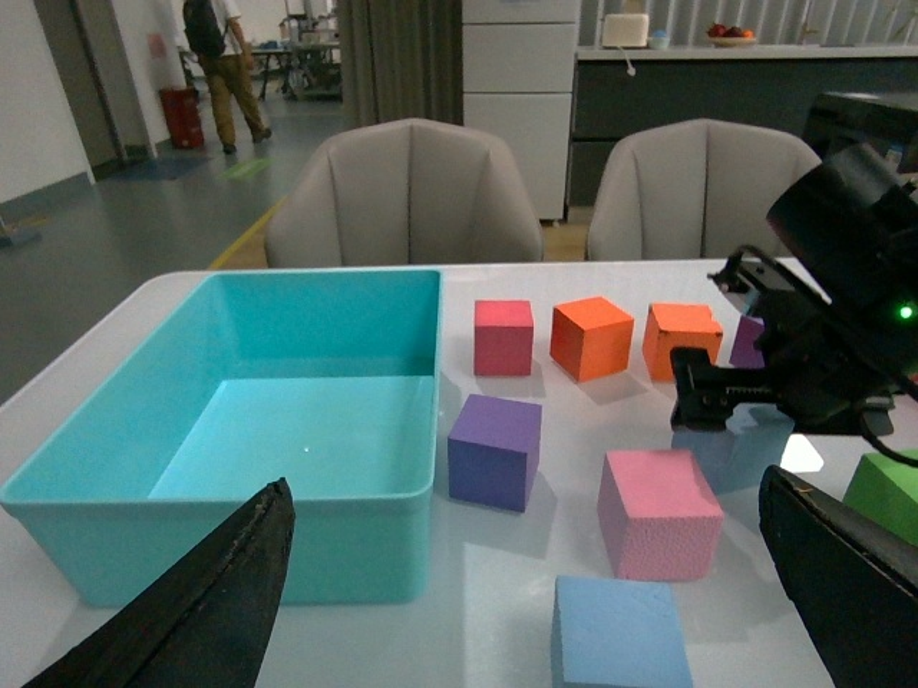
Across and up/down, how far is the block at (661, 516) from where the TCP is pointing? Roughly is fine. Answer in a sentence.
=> The end effector points straight at the block at (661, 516) after shifting 113 mm right and 187 mm down.
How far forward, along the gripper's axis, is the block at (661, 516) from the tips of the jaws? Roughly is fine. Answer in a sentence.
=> Along the tool axis, the block at (661, 516) sits beyond the tool tip by 169 mm.
